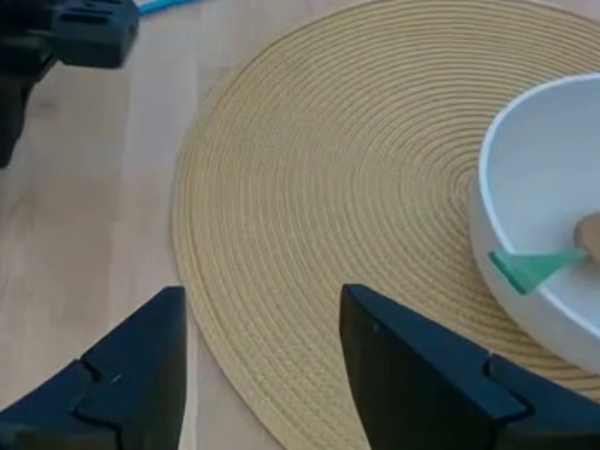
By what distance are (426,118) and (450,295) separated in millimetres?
121

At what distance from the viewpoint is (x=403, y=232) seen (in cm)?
32.3

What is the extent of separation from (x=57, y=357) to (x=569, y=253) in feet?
0.851

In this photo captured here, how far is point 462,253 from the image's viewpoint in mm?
322

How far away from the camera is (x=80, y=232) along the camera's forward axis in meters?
0.302

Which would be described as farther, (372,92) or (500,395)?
(372,92)

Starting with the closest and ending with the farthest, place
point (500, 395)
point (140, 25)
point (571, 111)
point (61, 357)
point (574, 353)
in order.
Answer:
point (500, 395) → point (574, 353) → point (61, 357) → point (571, 111) → point (140, 25)

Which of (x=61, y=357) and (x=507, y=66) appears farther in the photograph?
(x=507, y=66)

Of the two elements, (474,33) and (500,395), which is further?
(474,33)

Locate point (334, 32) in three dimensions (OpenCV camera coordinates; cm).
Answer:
(2.3, -13.7, 40.2)

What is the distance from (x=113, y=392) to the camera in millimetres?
63

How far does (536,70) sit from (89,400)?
0.404 meters

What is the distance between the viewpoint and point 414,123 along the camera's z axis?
1.202 feet

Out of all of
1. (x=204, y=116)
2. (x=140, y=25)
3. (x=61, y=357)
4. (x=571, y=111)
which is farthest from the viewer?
(x=140, y=25)

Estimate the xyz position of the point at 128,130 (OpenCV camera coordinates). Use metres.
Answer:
(-0.109, -0.060, 0.342)

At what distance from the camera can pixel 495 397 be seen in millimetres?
67

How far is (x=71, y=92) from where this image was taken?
35.4cm

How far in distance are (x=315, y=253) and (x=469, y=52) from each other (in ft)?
0.640

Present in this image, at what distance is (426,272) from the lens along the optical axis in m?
0.313

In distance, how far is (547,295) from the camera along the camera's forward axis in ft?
0.749

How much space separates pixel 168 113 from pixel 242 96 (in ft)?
0.164

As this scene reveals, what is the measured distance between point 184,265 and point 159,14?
0.688 feet

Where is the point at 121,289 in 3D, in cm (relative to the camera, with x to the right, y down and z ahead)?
(-9.5, 3.5, 28.8)
